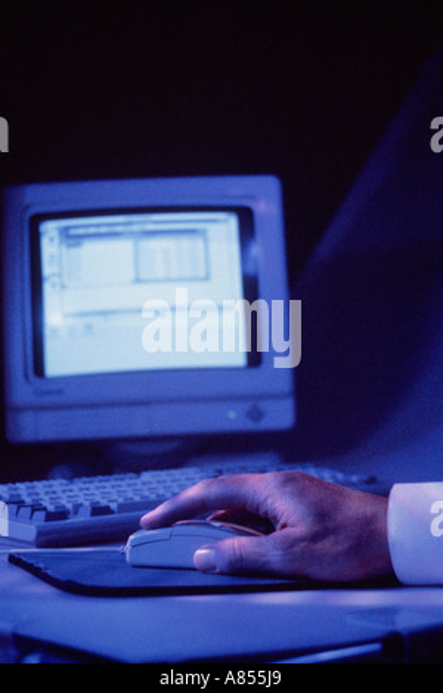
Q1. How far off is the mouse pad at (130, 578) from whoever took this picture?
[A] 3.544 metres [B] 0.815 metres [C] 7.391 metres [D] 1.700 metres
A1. [B]

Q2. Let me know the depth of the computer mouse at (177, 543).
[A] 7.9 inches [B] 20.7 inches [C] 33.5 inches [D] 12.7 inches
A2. [C]

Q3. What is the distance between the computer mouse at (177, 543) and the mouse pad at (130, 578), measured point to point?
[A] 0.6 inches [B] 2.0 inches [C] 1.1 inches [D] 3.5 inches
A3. [B]

